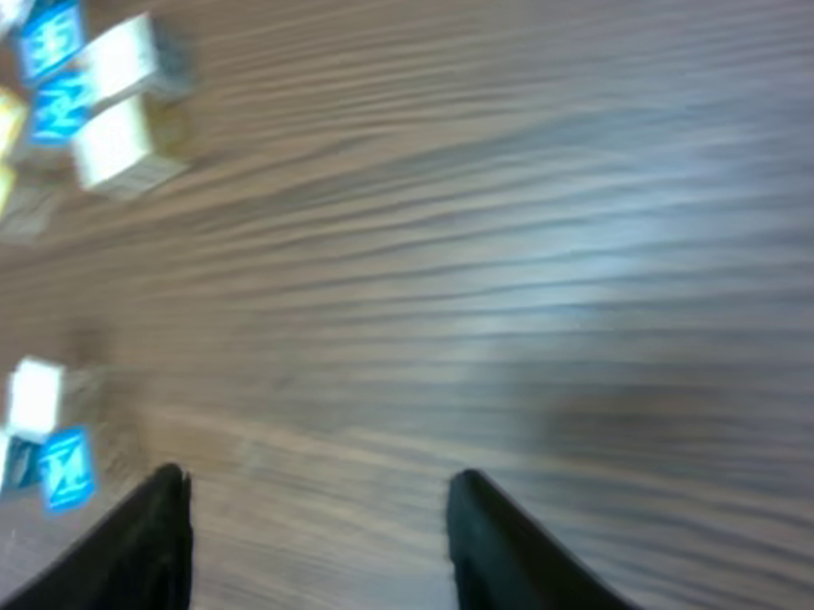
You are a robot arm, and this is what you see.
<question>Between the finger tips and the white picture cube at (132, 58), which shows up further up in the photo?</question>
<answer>In the photo, the white picture cube at (132, 58) appears further up.</answer>
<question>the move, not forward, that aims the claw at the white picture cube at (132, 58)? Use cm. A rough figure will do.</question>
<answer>9 cm left and 5 cm up to line up with the white picture cube at (132, 58).</answer>
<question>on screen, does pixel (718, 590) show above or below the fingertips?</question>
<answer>Pixel (718, 590) appears below the fingertips in the picture.</answer>
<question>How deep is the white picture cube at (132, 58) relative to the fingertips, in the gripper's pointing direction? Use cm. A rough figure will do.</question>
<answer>Estimated 20 cm.</answer>
